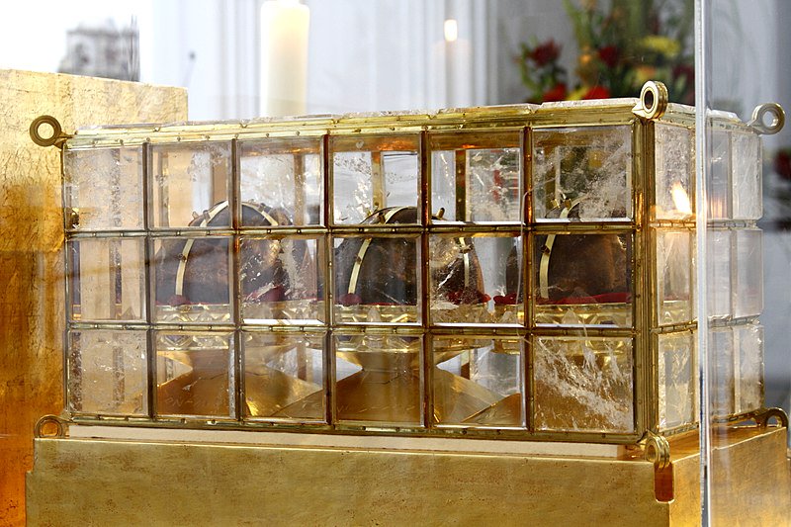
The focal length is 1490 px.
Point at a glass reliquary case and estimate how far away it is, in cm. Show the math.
Location: (411, 273)
Edge pixels: (67, 279), (755, 267)
Apparent span = √((755 − 67)² + (279 − 267)²) = 688 px
Actual span ≈ 73.0 cm
Depth = focal length × actual span / apparent span = 1490 × 73.0 / 688 = 158.1 cm
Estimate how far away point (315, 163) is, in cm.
161.6
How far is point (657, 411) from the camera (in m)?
1.53
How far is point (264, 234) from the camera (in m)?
1.62
